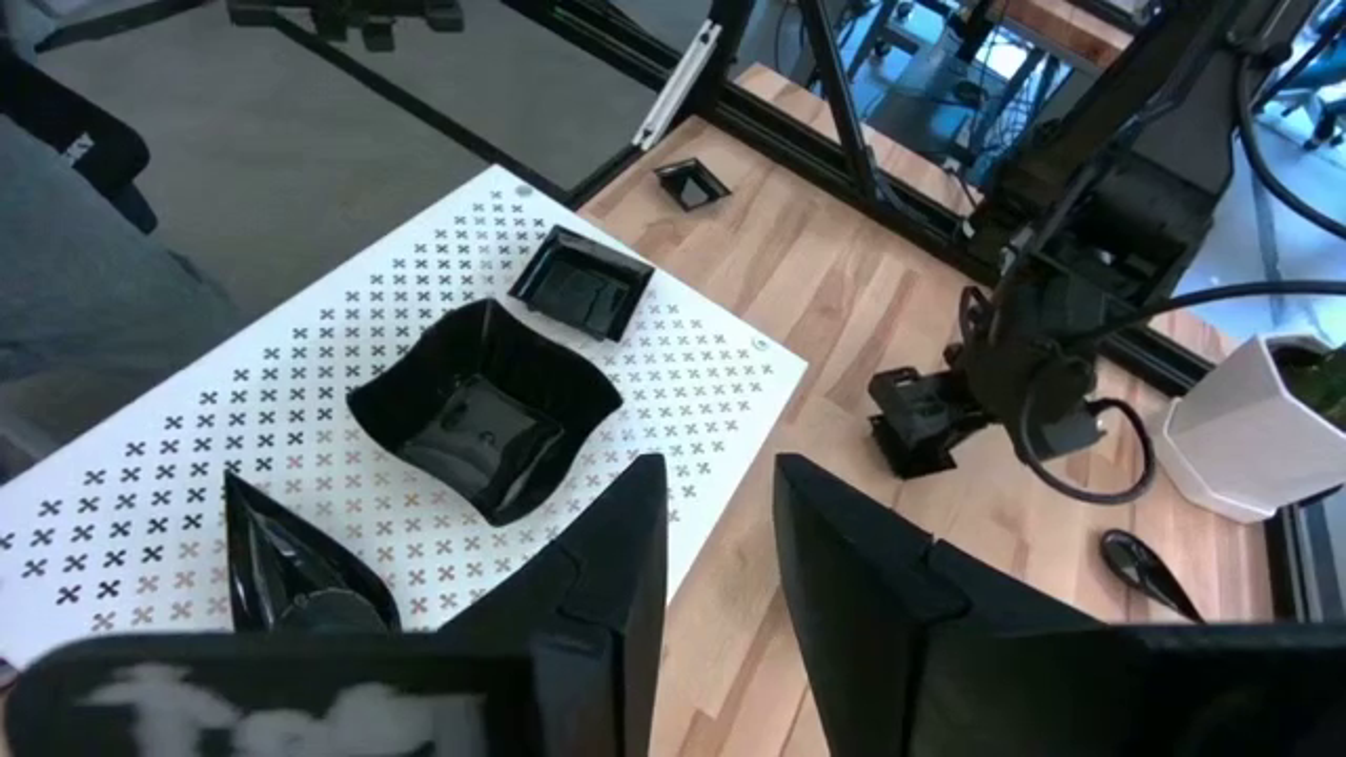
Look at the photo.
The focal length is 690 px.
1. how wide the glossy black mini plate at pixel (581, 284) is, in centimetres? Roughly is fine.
6
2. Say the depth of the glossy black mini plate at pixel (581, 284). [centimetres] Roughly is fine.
38
